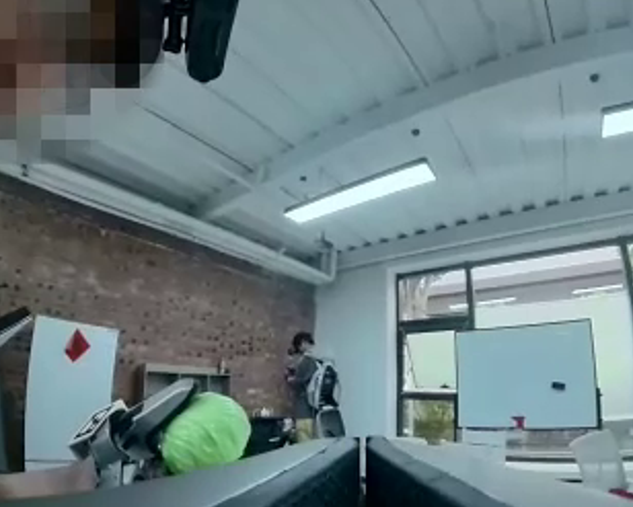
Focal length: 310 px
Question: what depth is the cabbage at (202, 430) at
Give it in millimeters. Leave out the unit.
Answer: 270

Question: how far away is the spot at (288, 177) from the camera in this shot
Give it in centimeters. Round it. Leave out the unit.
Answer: 228

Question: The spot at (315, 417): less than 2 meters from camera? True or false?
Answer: false

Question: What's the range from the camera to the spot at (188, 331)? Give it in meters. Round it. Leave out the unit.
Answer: 2.82

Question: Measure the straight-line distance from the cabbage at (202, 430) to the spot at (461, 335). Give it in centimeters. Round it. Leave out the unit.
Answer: 271

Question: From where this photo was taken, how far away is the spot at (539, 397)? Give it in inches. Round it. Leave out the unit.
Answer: 76

